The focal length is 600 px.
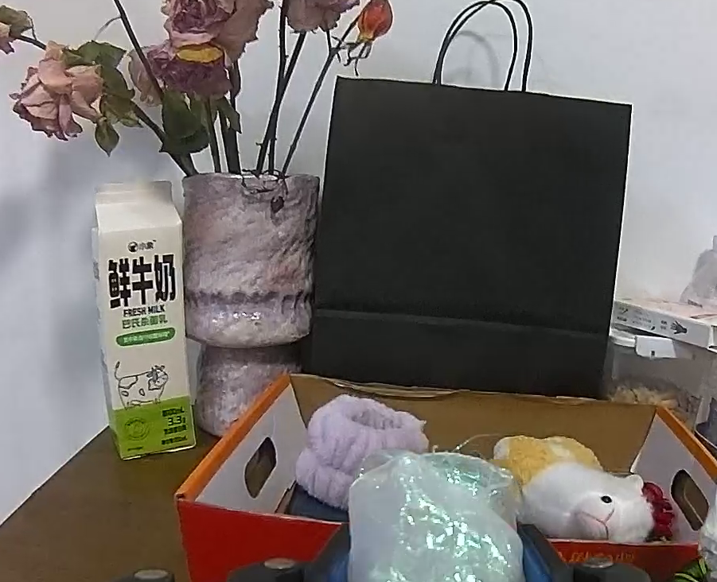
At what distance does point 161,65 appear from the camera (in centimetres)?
39.6

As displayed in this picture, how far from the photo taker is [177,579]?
0.320 m

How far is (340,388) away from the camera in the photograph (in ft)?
1.630

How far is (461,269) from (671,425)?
0.710ft

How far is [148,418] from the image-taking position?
0.484 m

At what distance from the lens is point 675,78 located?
54.3 centimetres

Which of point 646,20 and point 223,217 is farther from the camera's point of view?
point 646,20

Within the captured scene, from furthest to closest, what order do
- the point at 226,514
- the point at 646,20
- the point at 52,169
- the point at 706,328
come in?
1. the point at 52,169
2. the point at 646,20
3. the point at 706,328
4. the point at 226,514

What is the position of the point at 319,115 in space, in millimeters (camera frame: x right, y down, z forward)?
(-43, -181, 594)

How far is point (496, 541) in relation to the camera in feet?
0.389

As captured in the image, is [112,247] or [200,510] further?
[112,247]

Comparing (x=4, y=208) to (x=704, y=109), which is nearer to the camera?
(x=704, y=109)

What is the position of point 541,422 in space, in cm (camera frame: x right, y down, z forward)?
(15.3, 10.9, 47.2)

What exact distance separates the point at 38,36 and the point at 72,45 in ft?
0.195

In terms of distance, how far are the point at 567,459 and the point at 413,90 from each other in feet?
1.047

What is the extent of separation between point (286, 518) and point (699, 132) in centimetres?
56.4

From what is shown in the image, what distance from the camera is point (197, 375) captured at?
552mm

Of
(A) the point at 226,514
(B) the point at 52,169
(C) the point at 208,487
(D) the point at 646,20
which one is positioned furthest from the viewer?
(B) the point at 52,169

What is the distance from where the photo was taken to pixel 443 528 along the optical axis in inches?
4.77

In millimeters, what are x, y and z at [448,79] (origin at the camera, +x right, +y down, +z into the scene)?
(85, -218, 574)

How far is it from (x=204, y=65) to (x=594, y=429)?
1.394 feet

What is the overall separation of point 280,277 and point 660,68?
44.4 centimetres

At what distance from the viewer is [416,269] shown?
1.619 ft
